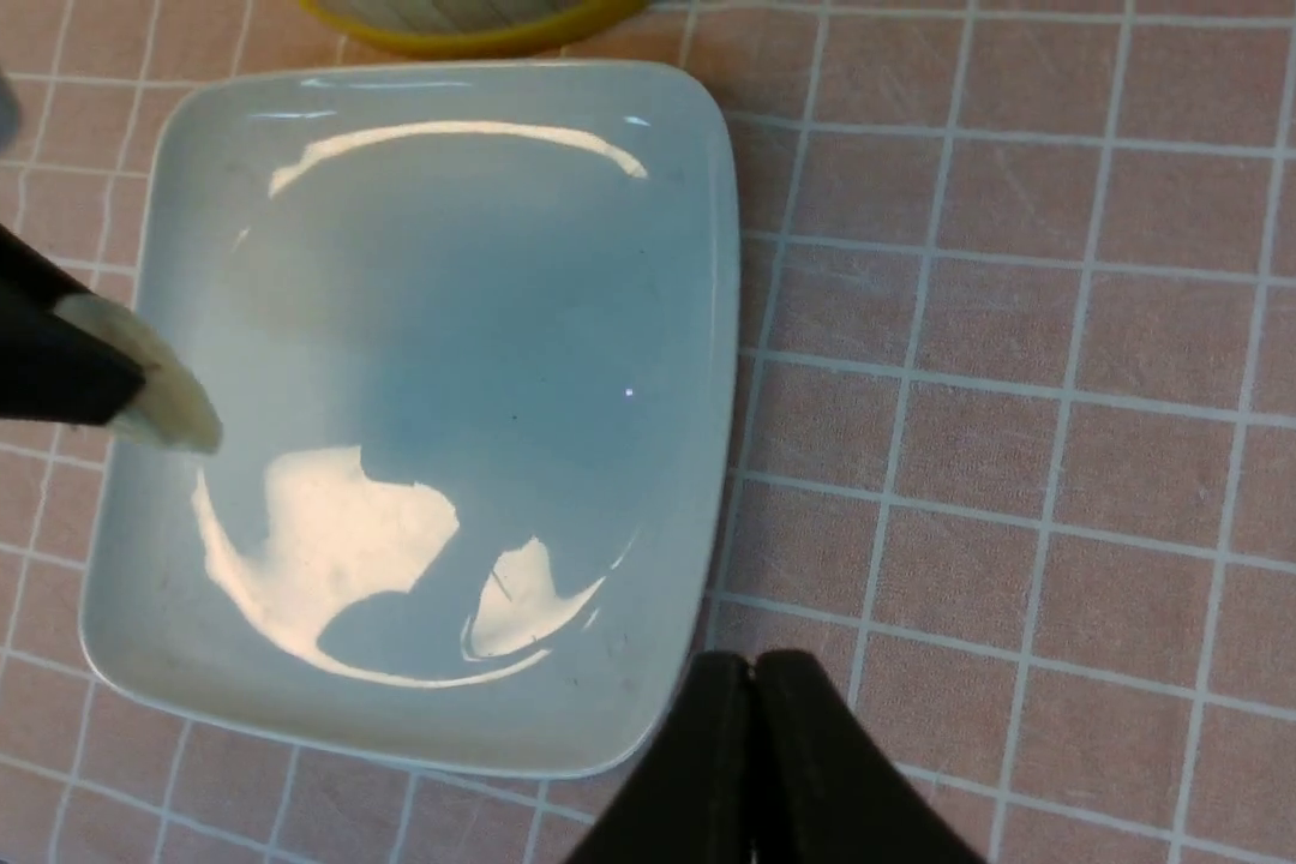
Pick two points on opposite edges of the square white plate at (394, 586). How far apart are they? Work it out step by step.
Physical size ≈ 24.3 cm
Edge pixels: (367, 754), (481, 64)
Apparent size = √((481 − 367)² + (754 − 64)²) = 699 px
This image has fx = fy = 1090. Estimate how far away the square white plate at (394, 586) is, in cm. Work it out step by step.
Distance from the camera = focal length × physical size / apparent size = 1090 × 24.3 / 699 = 37.9 cm
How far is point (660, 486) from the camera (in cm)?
36.0
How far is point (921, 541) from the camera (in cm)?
33.8
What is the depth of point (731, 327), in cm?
34.5
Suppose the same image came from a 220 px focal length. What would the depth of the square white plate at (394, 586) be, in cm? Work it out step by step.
Distance from the camera = focal length × physical size / apparent size = 220 × 24.3 / 699 = 7.6 cm
